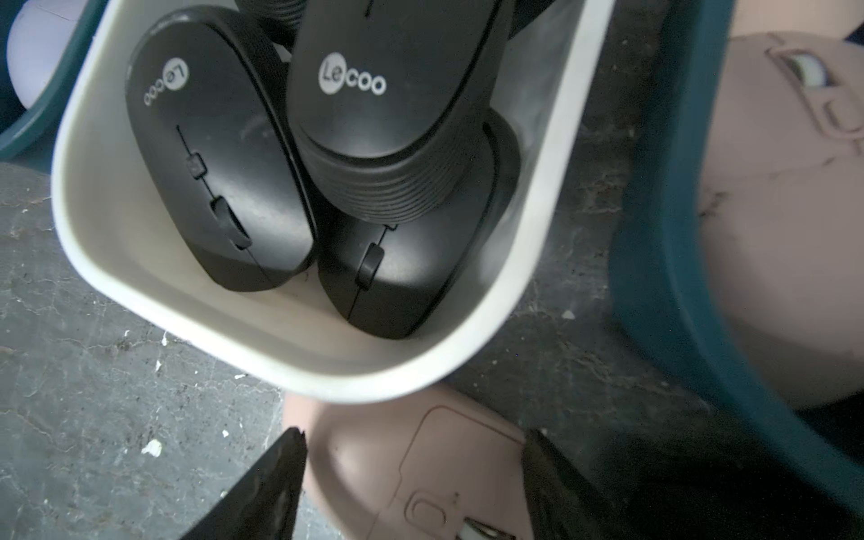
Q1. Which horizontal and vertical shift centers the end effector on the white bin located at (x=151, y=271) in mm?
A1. left by 95 mm, up by 39 mm

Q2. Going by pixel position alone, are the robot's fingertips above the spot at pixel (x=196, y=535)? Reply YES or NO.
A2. YES

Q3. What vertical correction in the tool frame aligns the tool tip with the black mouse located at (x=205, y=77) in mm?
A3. up by 96 mm

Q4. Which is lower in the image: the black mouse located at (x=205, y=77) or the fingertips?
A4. the fingertips

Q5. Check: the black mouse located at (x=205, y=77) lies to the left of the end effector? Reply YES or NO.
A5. YES

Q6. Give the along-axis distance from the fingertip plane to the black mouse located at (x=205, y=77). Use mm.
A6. 46 mm

